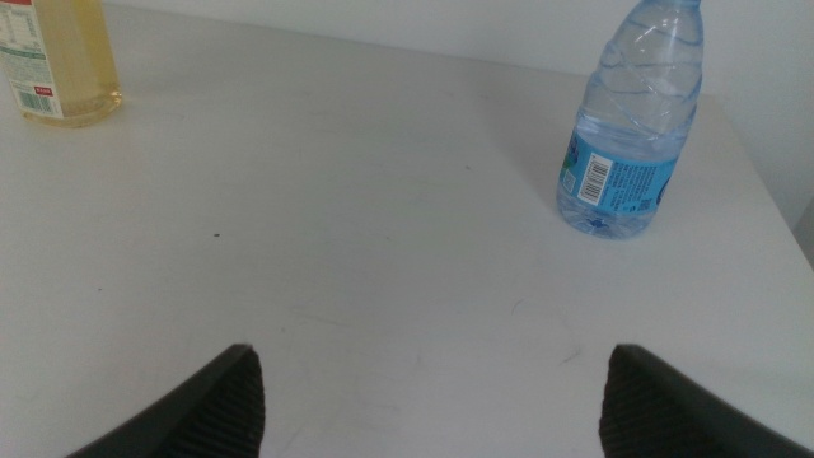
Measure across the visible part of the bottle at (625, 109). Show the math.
Physical span: about 6.2 cm
Edge pixels: (584, 96), (689, 131)
Apparent span = sqrt((689 - 584)^2 + (131 - 96)^2) = 111 px
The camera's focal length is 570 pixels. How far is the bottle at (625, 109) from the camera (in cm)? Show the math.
Distance = focal length * physical span / apparent span = 570 * 6.2 / 111 = 31.8 cm
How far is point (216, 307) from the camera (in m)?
0.303
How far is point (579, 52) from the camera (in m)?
0.581
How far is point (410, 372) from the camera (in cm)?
28.0
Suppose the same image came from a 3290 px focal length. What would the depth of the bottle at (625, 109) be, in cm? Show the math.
Distance = focal length * physical span / apparent span = 3290 * 6.2 / 111 = 183.8 cm
